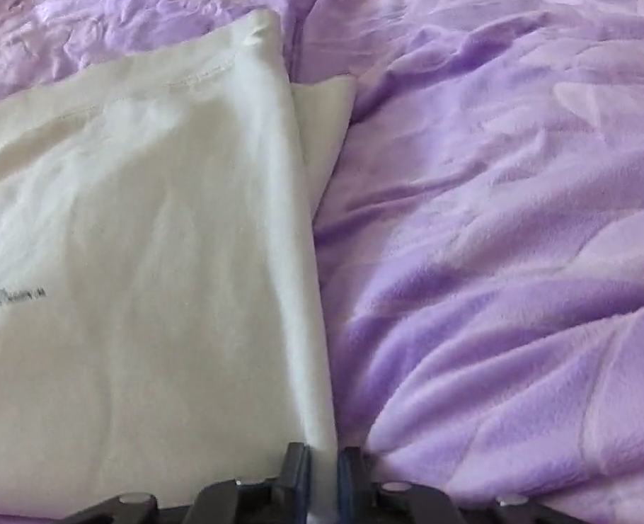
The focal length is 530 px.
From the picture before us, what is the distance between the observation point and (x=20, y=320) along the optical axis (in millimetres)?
184

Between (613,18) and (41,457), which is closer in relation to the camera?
(41,457)

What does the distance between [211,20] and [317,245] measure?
0.252 meters

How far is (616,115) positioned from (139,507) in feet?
0.684

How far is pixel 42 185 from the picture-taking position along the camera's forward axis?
261mm

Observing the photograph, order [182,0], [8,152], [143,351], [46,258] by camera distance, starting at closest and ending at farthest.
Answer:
[143,351]
[46,258]
[8,152]
[182,0]

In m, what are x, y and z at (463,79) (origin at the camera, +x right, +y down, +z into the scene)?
(0.071, -0.094, 0.254)

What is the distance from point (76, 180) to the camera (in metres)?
0.254

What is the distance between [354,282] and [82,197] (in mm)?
146

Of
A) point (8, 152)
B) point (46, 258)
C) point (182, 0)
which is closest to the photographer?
point (46, 258)

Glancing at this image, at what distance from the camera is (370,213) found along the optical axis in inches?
8.50

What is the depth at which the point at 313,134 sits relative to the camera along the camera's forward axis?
0.249 metres

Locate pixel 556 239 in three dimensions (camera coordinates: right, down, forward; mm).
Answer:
(71, -8, 152)

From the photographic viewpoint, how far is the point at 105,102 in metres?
0.316

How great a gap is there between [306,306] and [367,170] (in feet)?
0.303

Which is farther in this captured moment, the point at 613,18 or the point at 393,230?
the point at 613,18

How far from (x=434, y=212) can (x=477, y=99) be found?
81 mm

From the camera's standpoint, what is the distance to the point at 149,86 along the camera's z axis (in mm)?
315

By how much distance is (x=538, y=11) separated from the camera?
0.267 m

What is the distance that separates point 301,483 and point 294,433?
0.042m

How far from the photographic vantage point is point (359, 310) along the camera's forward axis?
0.165 metres

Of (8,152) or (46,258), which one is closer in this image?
(46,258)

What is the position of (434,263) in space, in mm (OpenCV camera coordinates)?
(35, 0, 164)
